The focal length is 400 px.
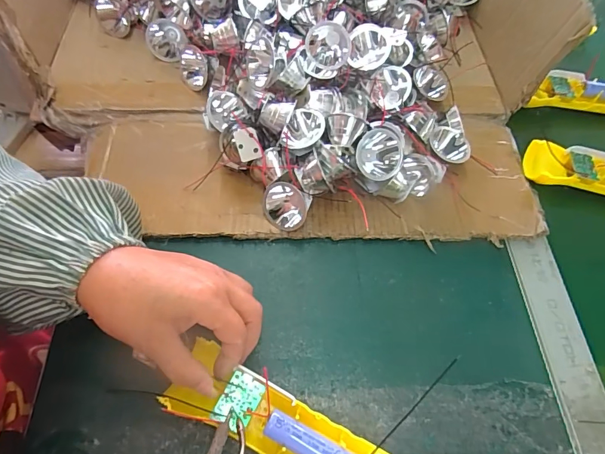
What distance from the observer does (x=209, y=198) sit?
0.382 m

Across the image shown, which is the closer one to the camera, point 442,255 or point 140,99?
point 442,255

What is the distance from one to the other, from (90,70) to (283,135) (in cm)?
25.0

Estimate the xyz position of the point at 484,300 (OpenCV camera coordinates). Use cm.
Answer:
(16.0, 6.5, 35.3)

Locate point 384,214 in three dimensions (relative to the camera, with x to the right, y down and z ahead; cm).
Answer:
(7.8, -1.2, 37.8)

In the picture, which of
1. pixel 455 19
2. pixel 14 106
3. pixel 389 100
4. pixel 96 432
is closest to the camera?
pixel 96 432

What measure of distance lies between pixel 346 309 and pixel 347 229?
7.4 centimetres

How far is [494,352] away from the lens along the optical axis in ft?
1.085

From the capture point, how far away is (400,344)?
0.329m

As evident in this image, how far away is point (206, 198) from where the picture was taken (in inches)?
15.01

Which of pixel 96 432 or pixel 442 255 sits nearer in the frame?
pixel 96 432

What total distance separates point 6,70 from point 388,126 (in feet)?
1.788

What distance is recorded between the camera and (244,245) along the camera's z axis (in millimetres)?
371

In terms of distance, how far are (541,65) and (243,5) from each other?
31.2 cm

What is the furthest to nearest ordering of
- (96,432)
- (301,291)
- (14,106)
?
(14,106) → (301,291) → (96,432)

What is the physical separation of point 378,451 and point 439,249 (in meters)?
0.182

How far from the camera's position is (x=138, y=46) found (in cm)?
46.5

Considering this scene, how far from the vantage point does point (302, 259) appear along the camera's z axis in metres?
0.365

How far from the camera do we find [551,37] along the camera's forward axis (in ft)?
1.308

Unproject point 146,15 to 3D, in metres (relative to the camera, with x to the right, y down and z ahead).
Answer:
(-0.182, -0.246, 0.466)

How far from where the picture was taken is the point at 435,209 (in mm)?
383

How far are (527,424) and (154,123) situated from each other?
17.13 inches

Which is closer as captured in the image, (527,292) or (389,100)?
(527,292)
